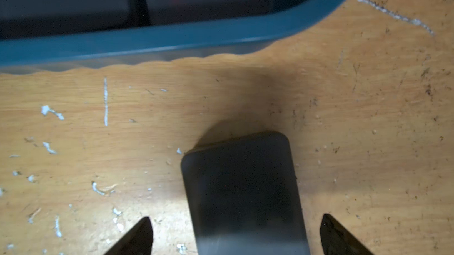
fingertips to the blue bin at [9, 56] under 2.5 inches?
no

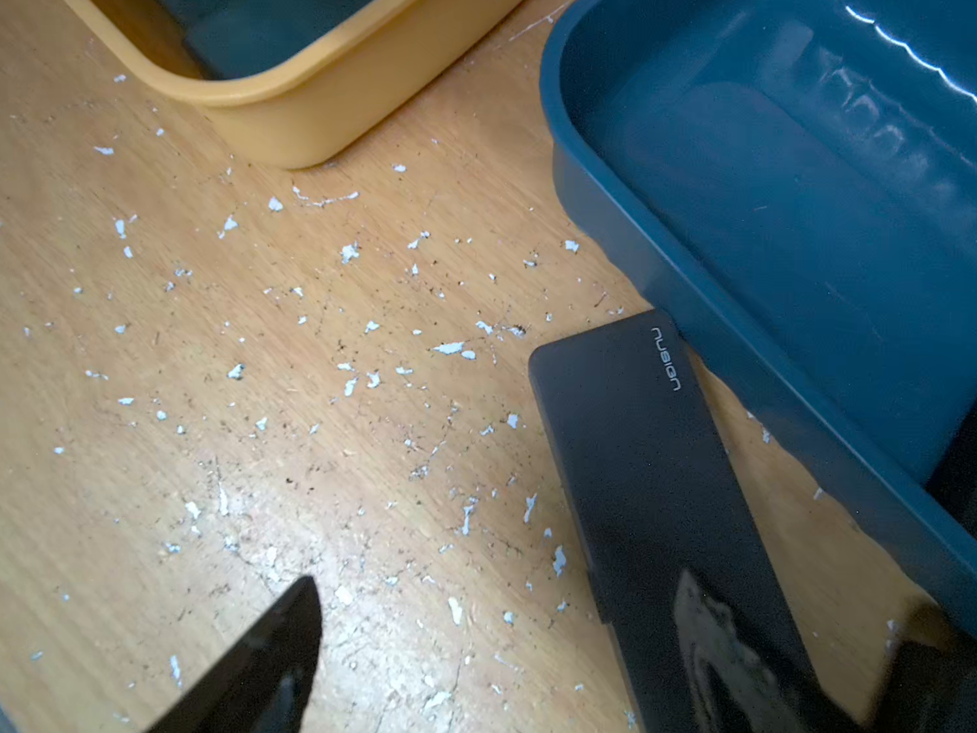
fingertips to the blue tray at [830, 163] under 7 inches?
no

